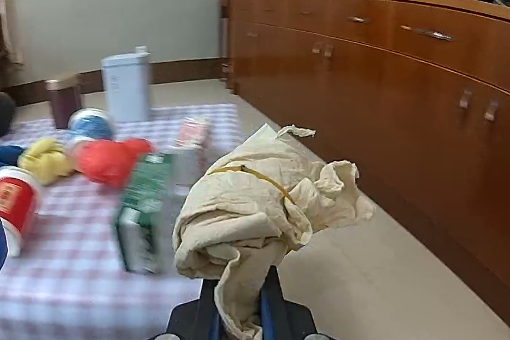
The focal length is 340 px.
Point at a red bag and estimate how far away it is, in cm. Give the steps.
Pixel: (105, 162)
Edges: (114, 141), (115, 187)
Apparent size = sqrt((115 - 114)^2 + (187 - 141)^2) = 46 px
Actual size ≈ 5.4 cm
Distance = focal length * actual size / apparent size = 340 * 5.4 / 46 = 39.9 cm
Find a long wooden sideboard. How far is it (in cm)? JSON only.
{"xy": [482, 122], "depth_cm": 70.2}
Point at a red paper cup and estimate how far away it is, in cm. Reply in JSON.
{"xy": [15, 189], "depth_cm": 30.0}
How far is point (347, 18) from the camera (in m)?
1.122
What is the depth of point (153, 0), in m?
2.395
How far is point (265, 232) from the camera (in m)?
0.107
